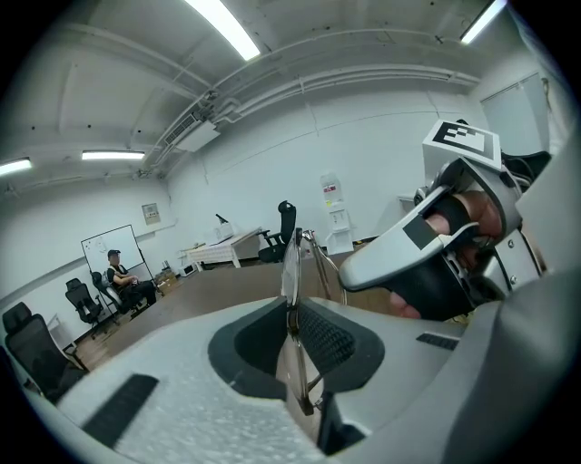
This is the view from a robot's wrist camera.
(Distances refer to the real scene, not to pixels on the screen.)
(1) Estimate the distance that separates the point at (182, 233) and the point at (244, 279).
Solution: 3.95 m
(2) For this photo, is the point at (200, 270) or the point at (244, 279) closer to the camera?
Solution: The point at (244, 279)
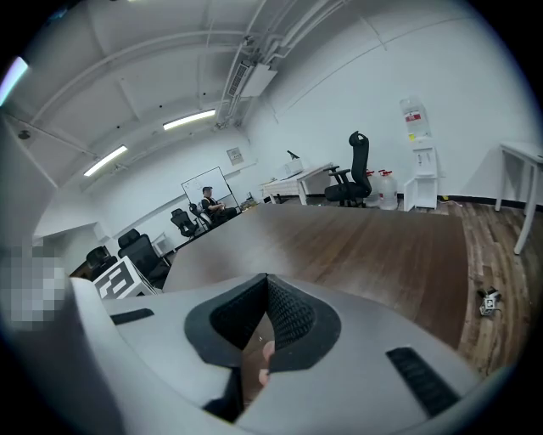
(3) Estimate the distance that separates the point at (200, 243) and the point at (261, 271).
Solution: 0.65 m
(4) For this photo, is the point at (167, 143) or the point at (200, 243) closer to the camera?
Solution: The point at (200, 243)
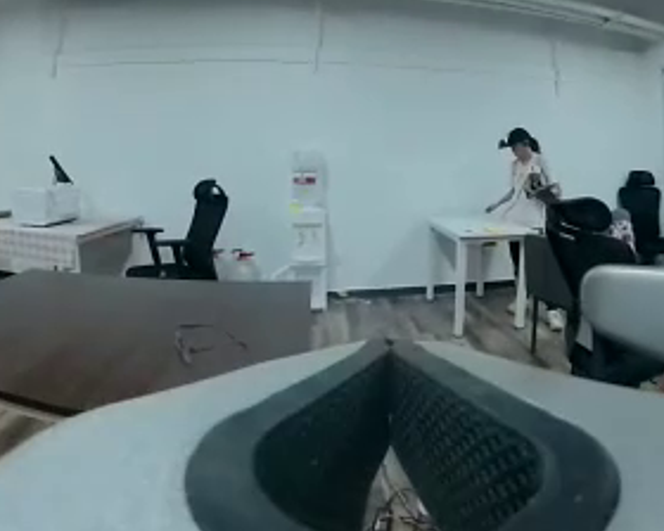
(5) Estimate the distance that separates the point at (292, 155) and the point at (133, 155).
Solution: 1.42 m
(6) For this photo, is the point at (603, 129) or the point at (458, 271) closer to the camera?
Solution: The point at (458, 271)
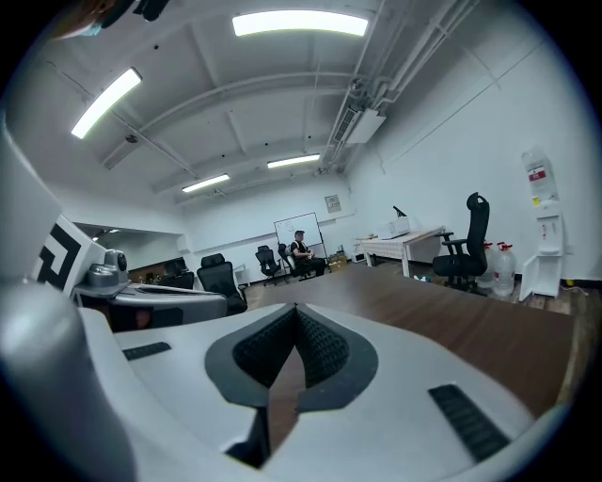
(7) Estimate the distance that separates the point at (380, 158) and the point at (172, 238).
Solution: 6.32 m
